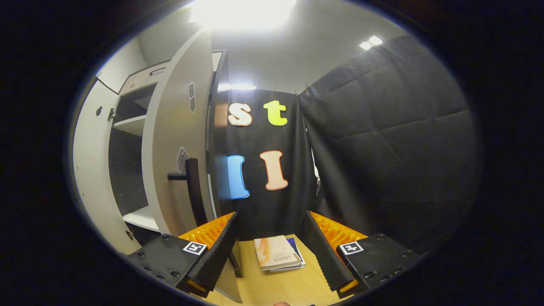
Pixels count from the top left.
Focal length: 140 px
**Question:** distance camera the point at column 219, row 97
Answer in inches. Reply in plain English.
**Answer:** Roughly 15.4 inches.

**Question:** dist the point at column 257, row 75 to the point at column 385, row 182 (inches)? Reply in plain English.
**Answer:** I get 55.9 inches.

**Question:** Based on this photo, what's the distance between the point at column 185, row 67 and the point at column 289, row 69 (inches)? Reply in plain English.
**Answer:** They're about 50.5 inches apart.

